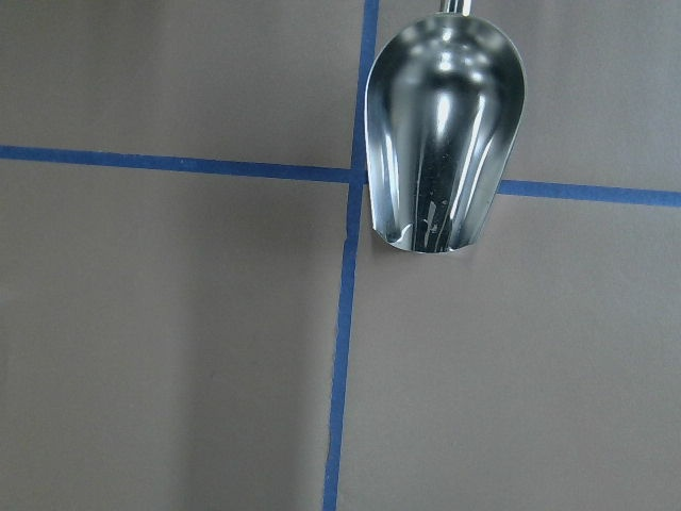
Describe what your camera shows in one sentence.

A shiny metal scoop, its handle cut off by the top edge, is over a plain grey-brown surface marked with crossing blue lines.

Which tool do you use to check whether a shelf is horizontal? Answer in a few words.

A spirit level

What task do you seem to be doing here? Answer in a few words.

Unclear; possibly handling a scoop

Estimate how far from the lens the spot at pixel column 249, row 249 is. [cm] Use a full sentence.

From the viewpoint of this photo, the spot at pixel column 249, row 249 is 35.4cm away.

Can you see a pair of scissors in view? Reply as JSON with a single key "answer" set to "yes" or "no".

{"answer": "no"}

